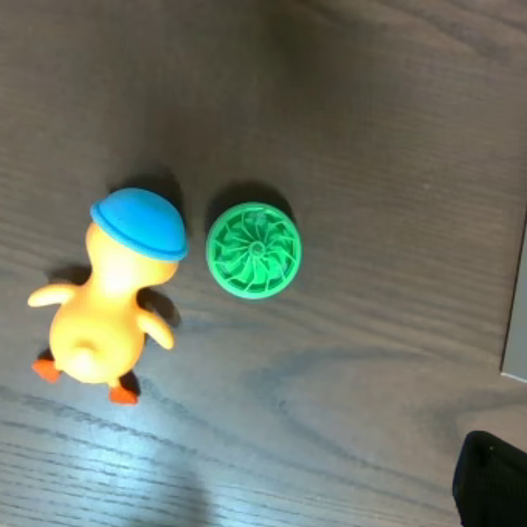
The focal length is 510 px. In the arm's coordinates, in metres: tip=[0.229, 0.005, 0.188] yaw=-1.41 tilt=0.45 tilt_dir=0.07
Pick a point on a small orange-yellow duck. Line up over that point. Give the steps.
Small orange-yellow duck: at (103, 326)
Going straight down, the gripper lands at: (191, 336)
Offset right in the picture: about -0.045 m
Offset up in the picture: about 0.009 m
Picture right, in the arm's axes = (cos(yaw), sin(yaw)) = (cos(-1.41), sin(-1.41)) = (0.160, -0.987)
Picture up, in the arm's axes = (-sin(yaw), cos(yaw)) = (0.987, 0.160)
Move = offset right * picture right + offset up * picture up = -0.045 * (0.160, -0.987) + 0.009 * (0.987, 0.160) = (0.002, 0.046) m
Target = tip + move = (0.229, 0.005) + (0.002, 0.046) = (0.231, 0.051) m
Distance to move = sqrt(0.002^2 + 0.046^2) = 0.046 m
Lined up to begin with (within 0.02 m)? 0.046 >= 0.02, so no
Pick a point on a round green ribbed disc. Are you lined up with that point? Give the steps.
Round green ribbed disc: at (254, 239)
Going straight down, the gripper lands at: (191, 336)
Offset right in the picture: about 0.032 m
Offset up in the picture: about 0.055 m
Picture right, in the arm's axes = (cos(yaw), sin(yaw)) = (cos(-1.41), sin(-1.41)) = (0.160, -0.987)
Picture up, in the arm's axes = (-sin(yaw), cos(yaw)) = (0.987, 0.160)
Move = offset right * picture right + offset up * picture up = 0.032 * (0.160, -0.987) + 0.055 * (0.987, 0.160) = (0.059, -0.023) m
Target = tip + move = (0.229, 0.005) + (0.059, -0.023) = (0.288, -0.018) m
Distance to move = sqrt(0.059^2 + (-0.023)^2) = 0.063 m
Lined up (within 0.02 m)? 0.063 >= 0.02, so no
